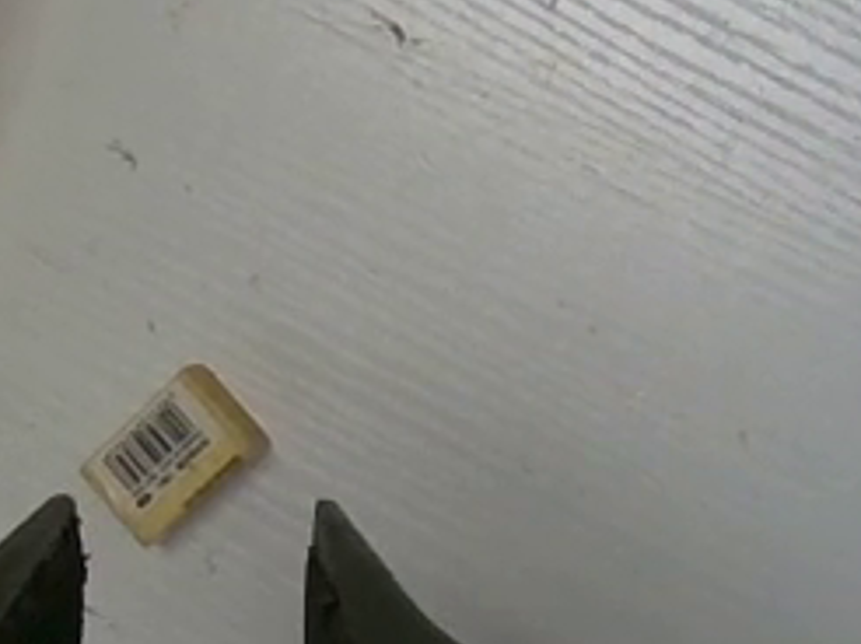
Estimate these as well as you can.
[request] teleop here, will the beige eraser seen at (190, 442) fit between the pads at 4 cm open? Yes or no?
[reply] Yes
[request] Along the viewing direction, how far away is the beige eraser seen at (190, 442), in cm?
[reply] 28 cm
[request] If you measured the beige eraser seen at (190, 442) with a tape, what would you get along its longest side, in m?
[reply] 0.03 m
